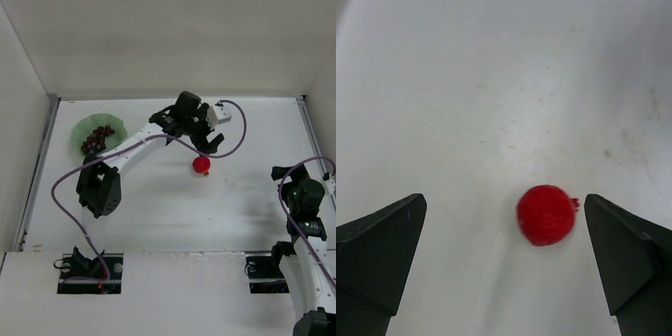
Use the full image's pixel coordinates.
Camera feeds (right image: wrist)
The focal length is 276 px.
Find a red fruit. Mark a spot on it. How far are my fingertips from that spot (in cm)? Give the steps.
Where the fingertips would meet: pixel (503, 201), depth ~ 14.9 cm
Red fruit: pixel (546, 214), depth ~ 28.5 cm
Ahead = object depth - fingertip depth = 28.5 - 14.9 = 13.6 cm
Right of the fingertips ~ 4.0 cm
Down from the fingertips ~ 2.9 cm
Distance = sqrt(ahead**2 + right**2 + down**2) = sqrt(13.6**2 + 4.0**2 + 2.9**2) = 14.5 cm
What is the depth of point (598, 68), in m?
0.351
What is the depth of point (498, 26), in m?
0.373
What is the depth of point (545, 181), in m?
0.345
